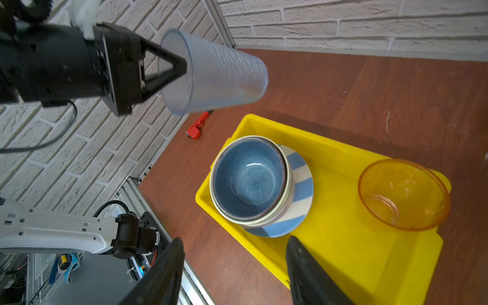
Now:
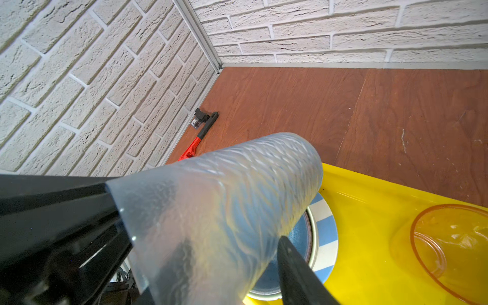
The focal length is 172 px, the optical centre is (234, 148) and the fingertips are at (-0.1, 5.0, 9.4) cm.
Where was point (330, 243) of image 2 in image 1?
[305, 199]
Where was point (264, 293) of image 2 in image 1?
[231, 215]
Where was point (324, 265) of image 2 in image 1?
[297, 214]
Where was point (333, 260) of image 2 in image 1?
[306, 211]
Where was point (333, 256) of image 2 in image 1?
[306, 208]
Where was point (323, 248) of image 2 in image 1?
[298, 202]
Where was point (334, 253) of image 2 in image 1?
[308, 206]
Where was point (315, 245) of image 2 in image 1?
[286, 192]
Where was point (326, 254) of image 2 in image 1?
[300, 206]
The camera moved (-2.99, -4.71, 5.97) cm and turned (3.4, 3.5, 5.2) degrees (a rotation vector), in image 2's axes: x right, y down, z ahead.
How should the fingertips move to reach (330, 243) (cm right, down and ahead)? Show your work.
Same point in image 1: (305, 199)
Lens distortion: small
Without the rotation = (305, 199) rotated by (-3.4, -3.5, -5.2) degrees = (299, 203)
Shift in y = 203 - 243 = -40 px
Pixels from centre = 203 - 148 = 55 px
Depth = (focal length * move down - pixels from centre * move ahead) / shift = (172 * (-4.71) - 55 * 5.97) / (-40) = (-810.12 - 328.35) / (-40) = -1138.47 / (-40) = 28.5 cm
Right of the camera ≈ 16.0 cm
Down from the camera ≈ 14.9 cm
Offset = (right, down, depth) - fingertips = (16.0, 14.9, 28.5) - (-0.1, 5.0, 9.4) = (16.1, 9.9, 19.1) cm
Would closing now pinch that exact spot? no
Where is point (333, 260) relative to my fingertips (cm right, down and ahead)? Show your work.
Same point in image 1: (306, 211)
Lens distortion: small
Without the rotation = (306, 211) rotated by (-3.4, -3.5, -5.2) degrees = (301, 215)
Shift in y = 215 - 260 = -45 px
Pixels from centre = 215 - 148 = 67 px
Depth = (focal length * move down - pixels from centre * move ahead) / shift = (172 * (-4.71) - 67 * 5.97) / (-45) = (-810.12 - 399.99) / (-45) = -1210.11 / (-45) = 26.9 cm
Right of the camera ≈ 15.7 cm
Down from the camera ≈ 16.5 cm
Offset = (right, down, depth) - fingertips = (15.7, 16.5, 26.9) - (-0.1, 5.0, 9.4) = (15.8, 11.5, 17.5) cm
Would closing now pinch that exact spot? no
